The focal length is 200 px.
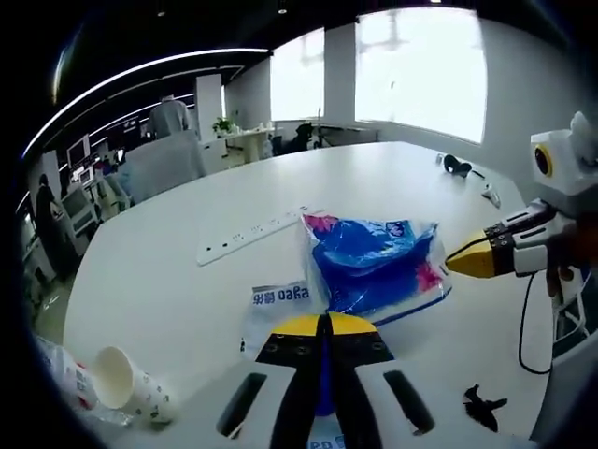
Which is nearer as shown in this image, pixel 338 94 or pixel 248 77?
pixel 338 94

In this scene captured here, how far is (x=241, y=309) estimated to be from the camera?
0.757 ft

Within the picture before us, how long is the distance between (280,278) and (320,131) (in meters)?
2.745

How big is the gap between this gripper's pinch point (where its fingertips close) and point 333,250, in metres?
0.048

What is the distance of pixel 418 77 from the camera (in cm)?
153.6

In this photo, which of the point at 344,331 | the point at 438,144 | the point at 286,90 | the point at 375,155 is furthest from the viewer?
the point at 286,90

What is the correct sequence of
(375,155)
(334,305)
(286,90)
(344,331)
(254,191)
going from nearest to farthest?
1. (344,331)
2. (334,305)
3. (254,191)
4. (375,155)
5. (286,90)

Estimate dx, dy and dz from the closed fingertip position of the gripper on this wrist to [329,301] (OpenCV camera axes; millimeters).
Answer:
(10, -3, 3)

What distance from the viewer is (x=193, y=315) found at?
21.3cm

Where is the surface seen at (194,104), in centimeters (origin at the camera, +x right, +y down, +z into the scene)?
(-324.4, -332.9, 367.4)

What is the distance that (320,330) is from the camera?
0.099 meters

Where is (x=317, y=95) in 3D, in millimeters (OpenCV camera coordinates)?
(-7, -2225, 2730)

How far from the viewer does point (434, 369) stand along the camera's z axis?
0.490ft

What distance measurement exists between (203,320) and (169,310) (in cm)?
6.7

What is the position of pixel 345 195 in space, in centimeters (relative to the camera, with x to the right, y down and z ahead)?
(7.4, -9.5, 52.3)

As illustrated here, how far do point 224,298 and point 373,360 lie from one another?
0.778 ft

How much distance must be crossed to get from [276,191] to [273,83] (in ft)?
13.649

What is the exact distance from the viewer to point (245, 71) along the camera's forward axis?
3781mm

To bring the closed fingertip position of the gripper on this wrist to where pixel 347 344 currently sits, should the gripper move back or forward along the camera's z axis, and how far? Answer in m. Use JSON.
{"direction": "back", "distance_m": 0.047}

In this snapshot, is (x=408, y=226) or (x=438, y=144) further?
(x=438, y=144)

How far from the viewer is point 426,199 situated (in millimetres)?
511

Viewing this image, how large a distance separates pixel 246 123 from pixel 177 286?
18.072 feet

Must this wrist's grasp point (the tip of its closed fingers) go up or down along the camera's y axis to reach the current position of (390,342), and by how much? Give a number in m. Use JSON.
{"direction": "down", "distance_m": 0.077}

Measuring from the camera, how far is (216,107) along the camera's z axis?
3.970m

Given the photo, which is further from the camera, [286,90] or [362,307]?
[286,90]

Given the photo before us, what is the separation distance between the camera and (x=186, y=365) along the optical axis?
15.1 centimetres

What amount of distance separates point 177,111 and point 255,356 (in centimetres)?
254.3
